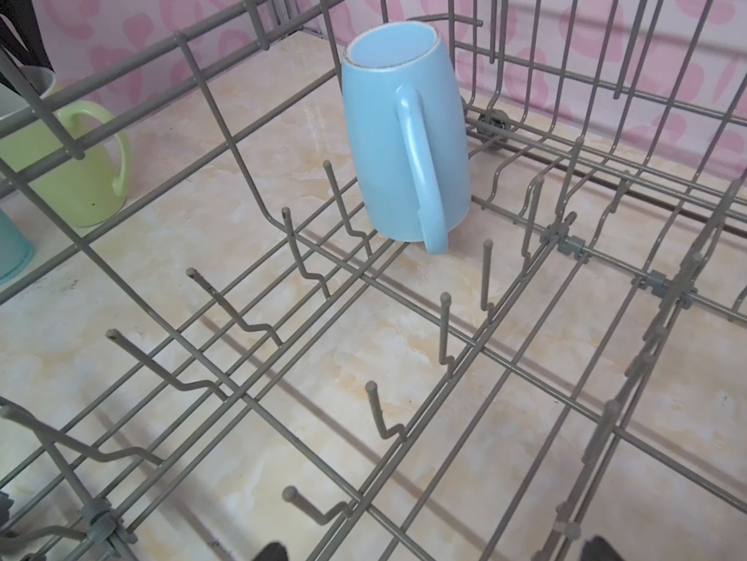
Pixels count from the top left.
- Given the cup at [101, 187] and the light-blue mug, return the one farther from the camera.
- The cup.
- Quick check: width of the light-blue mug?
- 72 mm.
